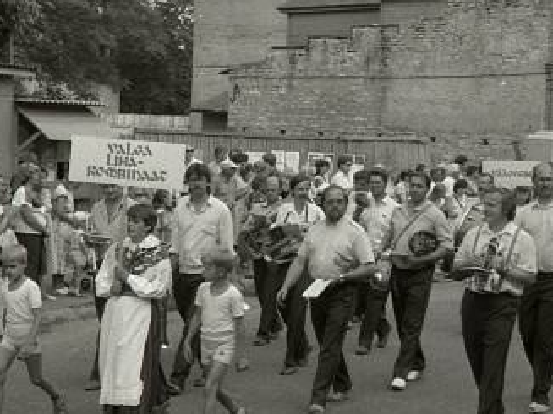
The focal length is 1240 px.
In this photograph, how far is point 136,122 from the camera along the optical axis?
46.1 meters

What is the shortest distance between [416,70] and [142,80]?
1555 inches

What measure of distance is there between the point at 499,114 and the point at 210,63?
22238 millimetres

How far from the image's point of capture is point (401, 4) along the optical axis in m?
35.5

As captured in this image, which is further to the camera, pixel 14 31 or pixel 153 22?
pixel 153 22

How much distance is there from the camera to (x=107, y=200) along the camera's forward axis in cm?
1265

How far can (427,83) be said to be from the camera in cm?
3210

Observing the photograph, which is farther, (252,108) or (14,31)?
(252,108)

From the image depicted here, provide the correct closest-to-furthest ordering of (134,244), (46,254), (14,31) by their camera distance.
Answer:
(134,244)
(46,254)
(14,31)

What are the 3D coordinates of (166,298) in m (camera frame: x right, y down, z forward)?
(-0.80, 0.66, 9.06)

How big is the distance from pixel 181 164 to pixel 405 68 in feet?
67.8

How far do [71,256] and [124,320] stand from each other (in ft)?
23.3

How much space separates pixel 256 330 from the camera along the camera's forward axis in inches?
536

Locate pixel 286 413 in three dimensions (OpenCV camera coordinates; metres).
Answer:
(0.08, 1.58, 9.53)

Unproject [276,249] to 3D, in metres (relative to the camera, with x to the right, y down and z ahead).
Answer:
(0.00, 0.41, 12.08)

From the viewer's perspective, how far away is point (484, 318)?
29.1 feet

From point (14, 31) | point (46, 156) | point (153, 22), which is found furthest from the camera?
point (153, 22)

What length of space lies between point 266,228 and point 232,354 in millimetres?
3963

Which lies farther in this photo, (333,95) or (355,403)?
(333,95)

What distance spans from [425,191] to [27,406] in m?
3.72

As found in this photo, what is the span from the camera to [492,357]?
28.6ft

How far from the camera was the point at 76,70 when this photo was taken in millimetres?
63565

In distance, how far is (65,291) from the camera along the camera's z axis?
1544cm
